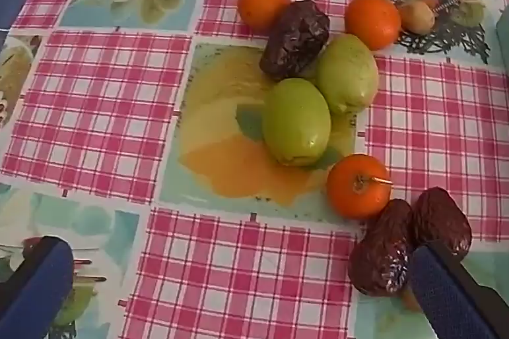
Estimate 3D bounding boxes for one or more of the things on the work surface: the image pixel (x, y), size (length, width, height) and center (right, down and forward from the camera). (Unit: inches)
green jujube fruit: [296, 119], [1.9, 1.5, 1.2], [0.9, -1.0, 9.2] in
green jujube fruit: [347, 75], [1.7, 1.5, 1.3], [2.2, -2.1, 9.4] in

